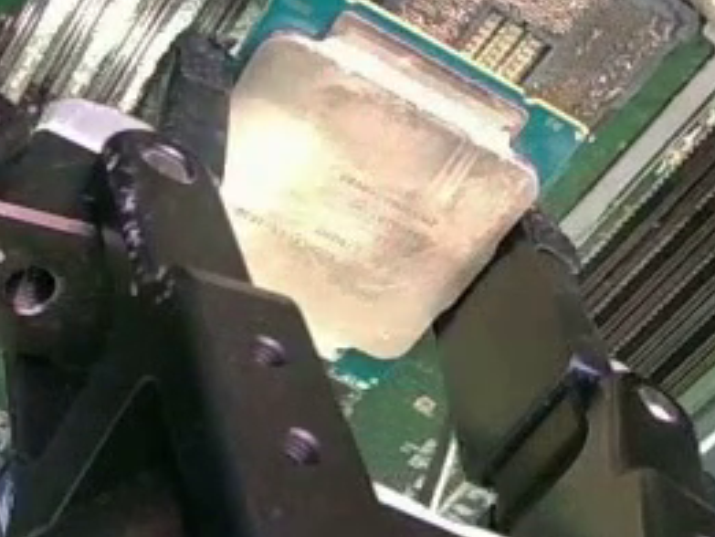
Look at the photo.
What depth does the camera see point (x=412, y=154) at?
Approx. 141 mm.
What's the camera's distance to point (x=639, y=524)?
Approx. 96 mm.
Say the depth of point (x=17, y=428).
Approx. 103 mm.
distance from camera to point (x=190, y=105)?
Approx. 130 mm.
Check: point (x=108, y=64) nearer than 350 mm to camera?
Yep.
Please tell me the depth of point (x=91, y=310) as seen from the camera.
Approx. 106 mm.
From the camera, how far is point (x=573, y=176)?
Approx. 216 mm.
